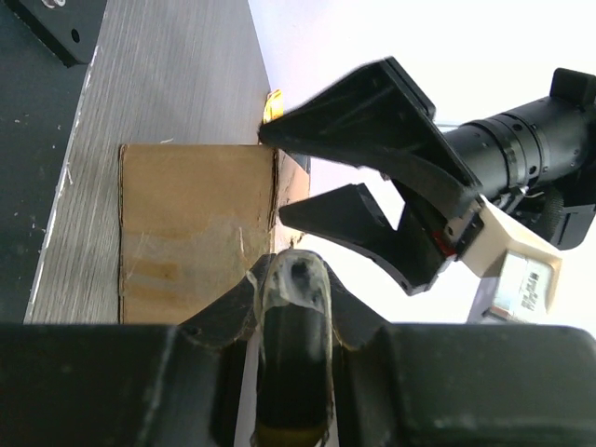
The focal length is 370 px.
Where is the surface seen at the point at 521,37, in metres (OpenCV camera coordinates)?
(0.414, -0.346, 0.674)

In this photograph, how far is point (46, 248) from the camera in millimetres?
181

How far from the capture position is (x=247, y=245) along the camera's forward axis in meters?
0.234

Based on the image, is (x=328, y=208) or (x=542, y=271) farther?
(x=328, y=208)

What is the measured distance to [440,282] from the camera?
2.845 feet

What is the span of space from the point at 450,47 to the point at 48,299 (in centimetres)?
77.2

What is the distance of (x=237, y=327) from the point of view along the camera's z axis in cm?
7.7

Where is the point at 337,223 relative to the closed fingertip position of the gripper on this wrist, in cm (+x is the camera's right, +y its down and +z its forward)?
(3.3, -1.7, 13.7)

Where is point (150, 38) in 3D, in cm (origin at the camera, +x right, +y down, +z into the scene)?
(-11.2, -13.9, 27.1)

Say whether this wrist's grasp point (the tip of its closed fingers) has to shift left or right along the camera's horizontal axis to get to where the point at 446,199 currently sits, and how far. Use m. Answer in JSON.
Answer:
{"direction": "right", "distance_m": 0.073}

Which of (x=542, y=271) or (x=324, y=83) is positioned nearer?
(x=542, y=271)

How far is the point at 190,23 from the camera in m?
0.343

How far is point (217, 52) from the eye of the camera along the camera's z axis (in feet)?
1.378

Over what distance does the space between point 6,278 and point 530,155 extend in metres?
0.290

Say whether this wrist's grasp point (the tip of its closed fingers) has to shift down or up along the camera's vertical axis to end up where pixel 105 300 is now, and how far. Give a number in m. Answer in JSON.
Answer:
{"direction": "down", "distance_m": 0.031}

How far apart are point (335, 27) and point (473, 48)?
275 millimetres

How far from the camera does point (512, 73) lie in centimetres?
76.5

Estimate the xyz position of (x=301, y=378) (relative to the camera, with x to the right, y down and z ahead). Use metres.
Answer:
(0.000, 0.029, 0.067)

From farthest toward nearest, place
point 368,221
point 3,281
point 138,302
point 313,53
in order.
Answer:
point 313,53 → point 368,221 → point 138,302 → point 3,281

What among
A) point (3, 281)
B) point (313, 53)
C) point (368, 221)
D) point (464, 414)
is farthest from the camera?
point (313, 53)

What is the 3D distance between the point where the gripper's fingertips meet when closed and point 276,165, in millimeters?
97

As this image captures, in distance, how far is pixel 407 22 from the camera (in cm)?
65.1

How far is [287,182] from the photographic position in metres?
0.256

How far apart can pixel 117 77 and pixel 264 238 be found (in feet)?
0.465

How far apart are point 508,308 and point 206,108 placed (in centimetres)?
34.0

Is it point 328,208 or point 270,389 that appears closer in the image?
point 270,389

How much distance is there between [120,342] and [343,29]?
2.447 ft
